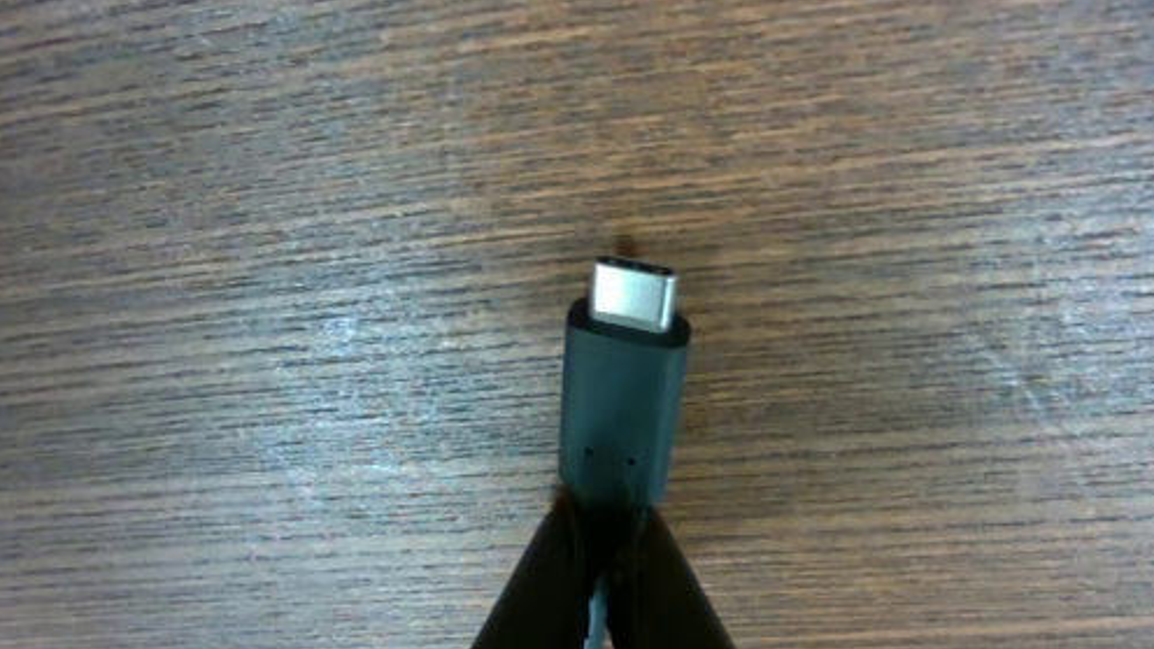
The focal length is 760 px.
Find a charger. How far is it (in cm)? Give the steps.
Location: (629, 398)
Edges: (564, 378), (679, 393)
Span in the image = sqrt((679 - 564)**2 + (393 - 378)**2) = 116 px
Real span ~ 1.2 cm
Depth = focal length * real span / span in the image = 760 * 1.2 / 116 = 7.9 cm
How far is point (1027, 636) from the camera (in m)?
0.10
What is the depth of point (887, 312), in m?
0.08
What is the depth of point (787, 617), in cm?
10.1
